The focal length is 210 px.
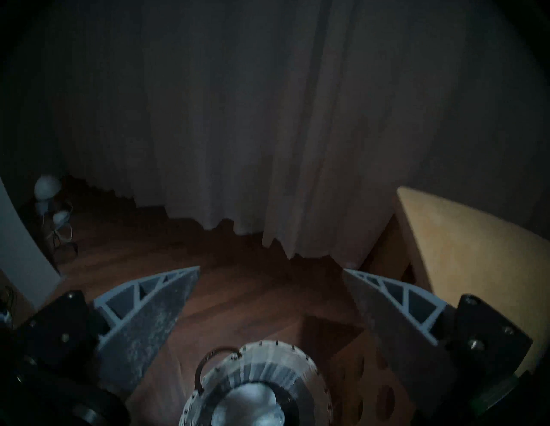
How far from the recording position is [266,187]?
3.368ft

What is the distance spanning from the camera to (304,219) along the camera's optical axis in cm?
103.5

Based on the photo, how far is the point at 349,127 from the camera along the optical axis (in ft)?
2.414

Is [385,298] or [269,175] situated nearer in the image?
[385,298]

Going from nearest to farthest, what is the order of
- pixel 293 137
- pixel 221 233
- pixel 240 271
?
pixel 293 137
pixel 240 271
pixel 221 233

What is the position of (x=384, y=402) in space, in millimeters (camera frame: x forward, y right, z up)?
(253, 172, -292)

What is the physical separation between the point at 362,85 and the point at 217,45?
531mm

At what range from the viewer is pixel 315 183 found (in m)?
0.912

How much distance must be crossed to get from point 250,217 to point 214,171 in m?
0.318

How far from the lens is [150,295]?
0.073 meters

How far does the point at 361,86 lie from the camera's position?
64.2cm

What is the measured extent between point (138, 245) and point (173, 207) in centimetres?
31.2

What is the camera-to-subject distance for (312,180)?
89.5 centimetres

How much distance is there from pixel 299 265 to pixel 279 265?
3.98 inches

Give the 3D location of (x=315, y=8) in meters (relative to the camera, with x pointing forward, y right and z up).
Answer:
(0.531, 0.132, 0.620)

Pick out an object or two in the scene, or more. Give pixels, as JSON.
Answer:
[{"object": "hamper", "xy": [267, 366]}, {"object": "white garment", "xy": [247, 407]}]

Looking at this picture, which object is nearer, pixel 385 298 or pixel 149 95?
pixel 385 298

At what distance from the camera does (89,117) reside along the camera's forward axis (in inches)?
39.22
